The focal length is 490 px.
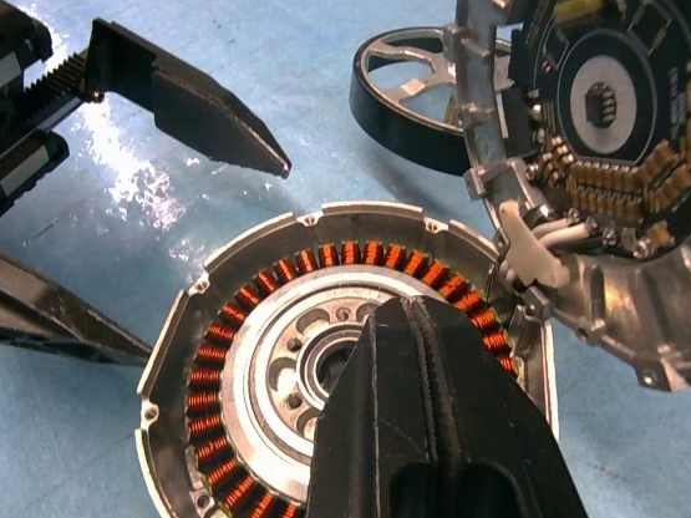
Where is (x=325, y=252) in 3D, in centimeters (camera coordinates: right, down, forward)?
(-0.6, -0.2, 14.1)

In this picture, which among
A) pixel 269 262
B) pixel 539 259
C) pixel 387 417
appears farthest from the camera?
pixel 269 262

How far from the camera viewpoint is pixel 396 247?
0.140 meters

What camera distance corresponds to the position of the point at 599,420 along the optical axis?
132mm

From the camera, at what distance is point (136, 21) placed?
292mm

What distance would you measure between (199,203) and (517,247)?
0.131 meters

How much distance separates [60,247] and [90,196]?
2.7 centimetres

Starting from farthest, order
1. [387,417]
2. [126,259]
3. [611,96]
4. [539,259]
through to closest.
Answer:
[126,259], [539,259], [611,96], [387,417]

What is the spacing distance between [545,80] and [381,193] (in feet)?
0.305

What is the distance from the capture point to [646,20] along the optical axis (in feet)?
0.239

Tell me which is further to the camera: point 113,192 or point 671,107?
point 113,192

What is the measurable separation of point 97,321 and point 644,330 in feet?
0.375

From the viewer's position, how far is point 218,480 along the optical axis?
10.8 centimetres

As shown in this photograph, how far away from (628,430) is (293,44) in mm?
226

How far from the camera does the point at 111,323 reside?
0.118 m

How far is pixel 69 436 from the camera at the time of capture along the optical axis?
0.487ft

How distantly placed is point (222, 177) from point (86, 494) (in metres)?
0.122

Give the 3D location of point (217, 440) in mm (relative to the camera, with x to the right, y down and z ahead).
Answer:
(-30, 42, 114)

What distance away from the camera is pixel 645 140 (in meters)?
0.079

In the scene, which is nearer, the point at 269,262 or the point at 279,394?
the point at 279,394

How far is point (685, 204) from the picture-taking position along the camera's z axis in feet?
0.244

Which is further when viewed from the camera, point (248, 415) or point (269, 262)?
point (269, 262)

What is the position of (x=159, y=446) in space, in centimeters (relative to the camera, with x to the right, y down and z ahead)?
(-4.2, 4.3, 11.2)
